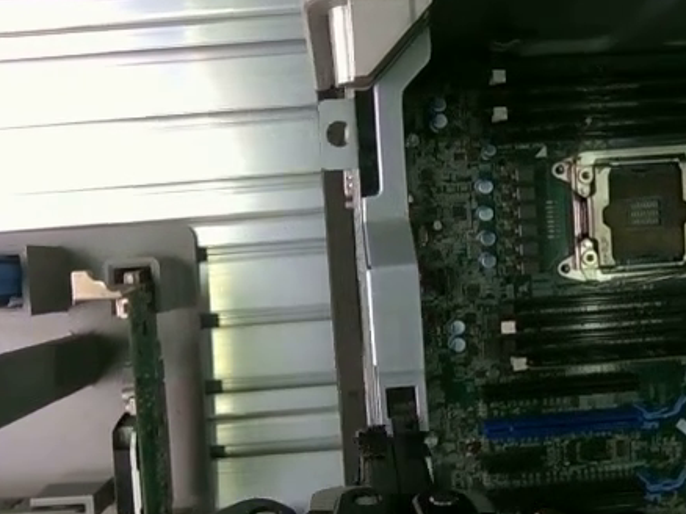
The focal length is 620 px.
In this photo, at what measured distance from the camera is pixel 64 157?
14.60 inches

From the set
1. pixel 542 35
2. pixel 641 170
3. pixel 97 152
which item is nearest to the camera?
pixel 542 35

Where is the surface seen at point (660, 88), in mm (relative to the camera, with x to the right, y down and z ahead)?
(180, -95, 346)

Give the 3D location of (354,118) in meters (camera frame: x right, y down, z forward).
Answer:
(0.004, -0.048, 0.215)

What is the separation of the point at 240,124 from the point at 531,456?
257 mm

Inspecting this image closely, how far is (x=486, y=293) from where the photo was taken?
0.348 m

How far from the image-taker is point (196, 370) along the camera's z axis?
0.365m

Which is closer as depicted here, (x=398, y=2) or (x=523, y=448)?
(x=398, y=2)

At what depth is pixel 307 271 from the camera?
1.203 ft

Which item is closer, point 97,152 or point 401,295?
point 401,295

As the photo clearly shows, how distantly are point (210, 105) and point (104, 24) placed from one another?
80 mm

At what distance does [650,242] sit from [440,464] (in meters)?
0.174

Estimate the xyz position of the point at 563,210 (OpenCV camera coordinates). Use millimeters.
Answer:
(125, -26, 347)

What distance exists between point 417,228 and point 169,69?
0.569 feet

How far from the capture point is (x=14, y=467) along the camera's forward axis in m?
0.364

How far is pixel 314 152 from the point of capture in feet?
1.201

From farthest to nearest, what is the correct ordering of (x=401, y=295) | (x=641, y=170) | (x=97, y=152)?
(x=97, y=152) → (x=641, y=170) → (x=401, y=295)

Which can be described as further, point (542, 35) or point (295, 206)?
point (295, 206)

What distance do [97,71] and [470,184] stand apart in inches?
9.01

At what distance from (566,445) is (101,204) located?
12.11 inches

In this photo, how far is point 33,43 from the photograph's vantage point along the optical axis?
0.371 metres

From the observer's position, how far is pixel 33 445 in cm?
36.4

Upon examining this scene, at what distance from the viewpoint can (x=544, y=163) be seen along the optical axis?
0.348 meters
